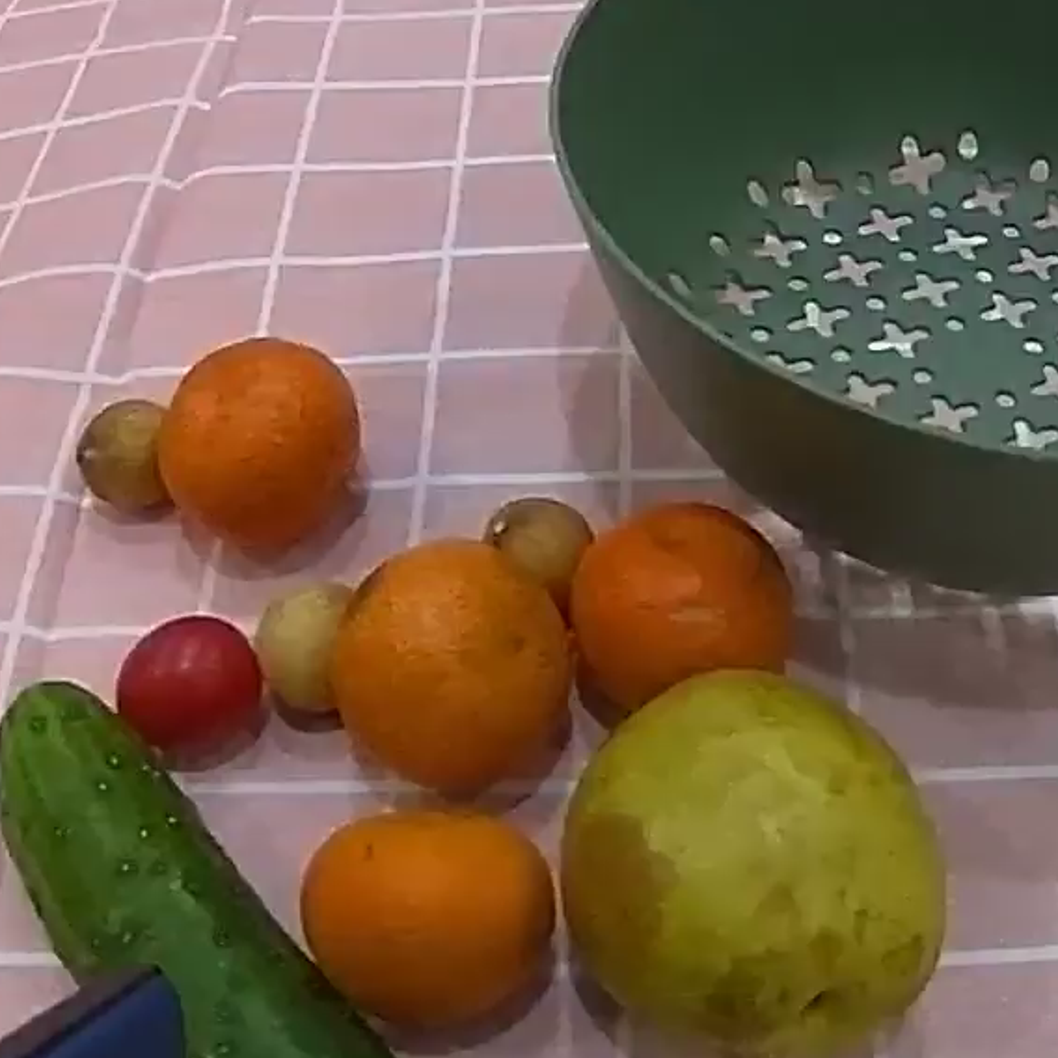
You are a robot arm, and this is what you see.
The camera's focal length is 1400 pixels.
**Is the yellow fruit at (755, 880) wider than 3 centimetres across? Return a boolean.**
true

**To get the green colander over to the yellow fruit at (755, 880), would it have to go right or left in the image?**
left

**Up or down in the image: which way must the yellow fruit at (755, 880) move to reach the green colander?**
up

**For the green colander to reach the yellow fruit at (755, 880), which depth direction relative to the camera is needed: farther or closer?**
closer

